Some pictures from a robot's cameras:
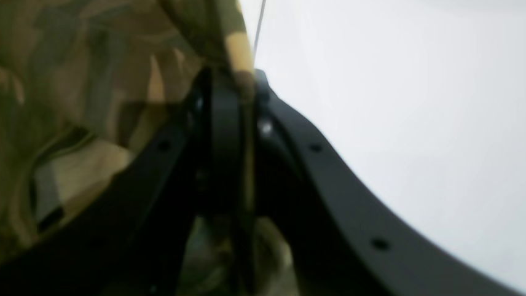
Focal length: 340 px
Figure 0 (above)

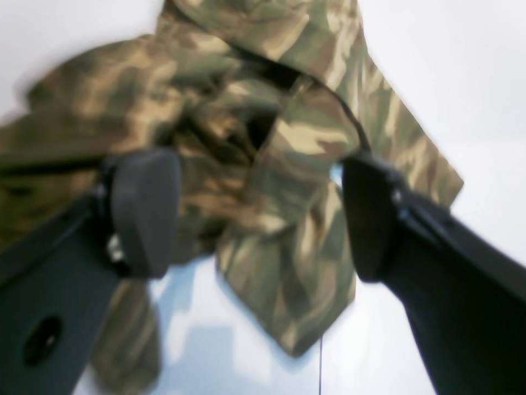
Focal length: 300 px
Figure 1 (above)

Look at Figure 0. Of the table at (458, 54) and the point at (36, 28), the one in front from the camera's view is the point at (36, 28).
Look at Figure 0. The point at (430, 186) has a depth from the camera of 200 millimetres.
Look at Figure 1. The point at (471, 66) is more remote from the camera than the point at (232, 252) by 75 millimetres.
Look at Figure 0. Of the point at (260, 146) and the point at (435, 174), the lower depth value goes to the point at (260, 146).
